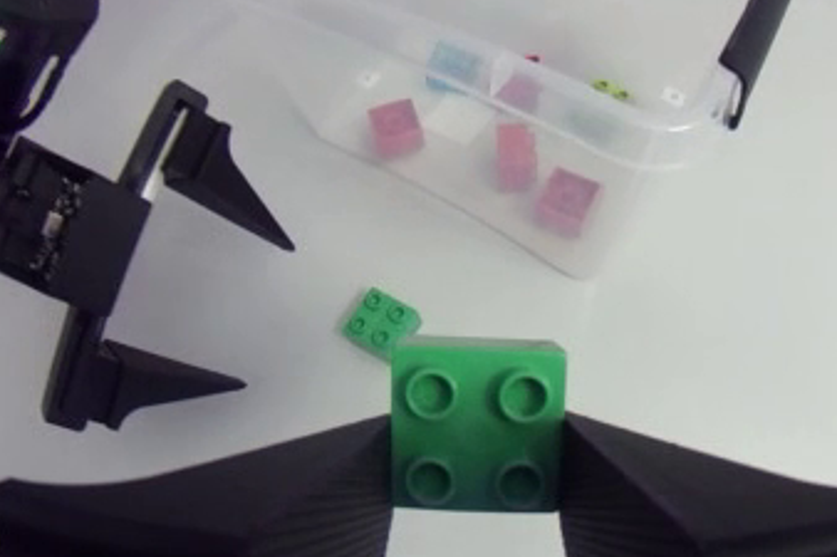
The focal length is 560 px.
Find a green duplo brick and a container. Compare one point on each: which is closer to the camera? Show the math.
Green duplo brick: pixel (484, 429), depth ≈ 9.5 cm
Container: pixel (283, 63), depth ≈ 30.6 cm
Compare the depths: 9.5 < 30.6
Answer: green duplo brick
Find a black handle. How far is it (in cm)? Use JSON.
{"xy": [761, 11], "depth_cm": 17.8}
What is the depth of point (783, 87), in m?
0.390
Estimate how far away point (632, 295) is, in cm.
32.7
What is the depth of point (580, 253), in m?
0.307
